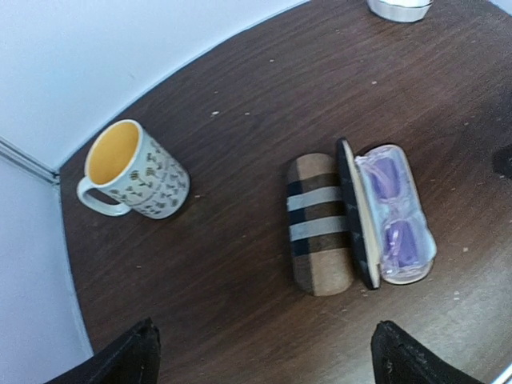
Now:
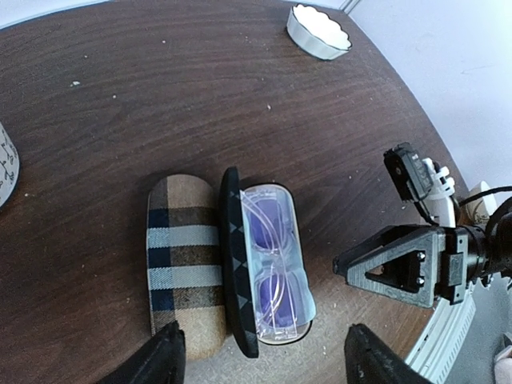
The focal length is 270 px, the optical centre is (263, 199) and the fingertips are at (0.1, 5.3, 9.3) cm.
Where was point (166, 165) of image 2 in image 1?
[298, 152]
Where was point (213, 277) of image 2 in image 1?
[338, 225]
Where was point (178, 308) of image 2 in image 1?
[312, 251]
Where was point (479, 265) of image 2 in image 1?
out of view
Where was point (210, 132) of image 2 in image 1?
[328, 118]
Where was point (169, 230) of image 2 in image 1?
[302, 195]
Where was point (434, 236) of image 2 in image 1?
out of view
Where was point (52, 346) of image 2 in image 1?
[220, 297]
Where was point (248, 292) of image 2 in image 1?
[359, 229]
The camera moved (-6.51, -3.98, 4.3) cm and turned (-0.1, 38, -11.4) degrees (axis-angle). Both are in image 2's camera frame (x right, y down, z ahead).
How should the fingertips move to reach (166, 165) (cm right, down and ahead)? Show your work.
In image 1: (298, 152)
Lens distortion: too large to triangulate
Depth ≈ 26.1 cm
Right of the camera ≈ -9.9 cm
Down from the camera ≈ -3.5 cm
Offset = (right, down, depth) - fingertips = (-9.9, -3.5, 26.1) - (0.1, 5.3, 9.3) = (-10.0, -8.8, 16.8) cm
Between the fingers? no
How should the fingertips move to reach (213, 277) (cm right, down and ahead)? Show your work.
In image 1: (338, 225)
Lens distortion: too large to triangulate
Depth ≈ 20.5 cm
Right of the camera ≈ -4.0 cm
Down from the camera ≈ 6.1 cm
Offset = (right, down, depth) - fingertips = (-4.0, 6.1, 20.5) - (0.1, 5.3, 9.3) = (-4.1, 0.8, 11.2) cm
Between the fingers? no
